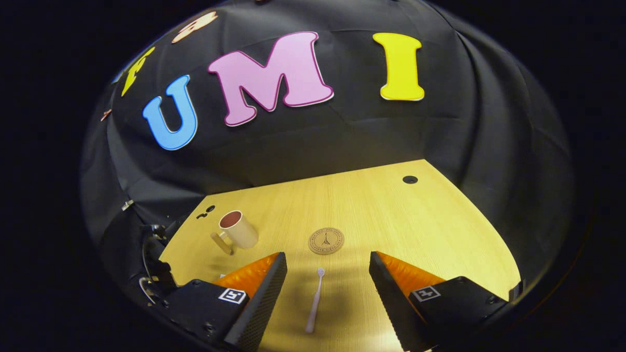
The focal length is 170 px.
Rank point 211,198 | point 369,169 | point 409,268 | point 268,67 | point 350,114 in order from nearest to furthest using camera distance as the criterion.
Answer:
1. point 409,268
2. point 268,67
3. point 350,114
4. point 369,169
5. point 211,198

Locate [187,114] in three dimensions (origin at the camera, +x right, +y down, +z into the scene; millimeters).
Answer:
(-459, -259, 436)

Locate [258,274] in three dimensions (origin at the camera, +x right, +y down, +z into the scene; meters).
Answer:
(-0.043, 0.086, 0.102)

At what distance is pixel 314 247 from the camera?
0.365 meters

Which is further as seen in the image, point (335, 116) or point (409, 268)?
point (335, 116)

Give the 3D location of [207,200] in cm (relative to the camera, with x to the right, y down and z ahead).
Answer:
(-55.6, 13.8, 73.4)

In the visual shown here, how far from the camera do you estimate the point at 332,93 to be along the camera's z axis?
45.9cm

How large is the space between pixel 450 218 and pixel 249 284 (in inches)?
18.54

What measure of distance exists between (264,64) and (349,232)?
1.940 feet

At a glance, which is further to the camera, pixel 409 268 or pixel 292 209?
pixel 292 209

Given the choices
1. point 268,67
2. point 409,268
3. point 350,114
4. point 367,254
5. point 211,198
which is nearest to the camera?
point 409,268

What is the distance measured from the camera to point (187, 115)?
437 millimetres

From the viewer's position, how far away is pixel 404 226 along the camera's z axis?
1.148 feet

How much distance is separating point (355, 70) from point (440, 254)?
607mm

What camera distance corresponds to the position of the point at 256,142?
22.11 inches

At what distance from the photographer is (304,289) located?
0.867ft

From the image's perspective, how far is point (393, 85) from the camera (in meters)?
0.428

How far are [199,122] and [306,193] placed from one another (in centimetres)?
50.4

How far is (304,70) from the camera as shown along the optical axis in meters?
0.404

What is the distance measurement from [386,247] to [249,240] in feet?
1.146

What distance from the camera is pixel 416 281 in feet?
0.244

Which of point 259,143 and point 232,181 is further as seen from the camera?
point 232,181

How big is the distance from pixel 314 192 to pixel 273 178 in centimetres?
20.5
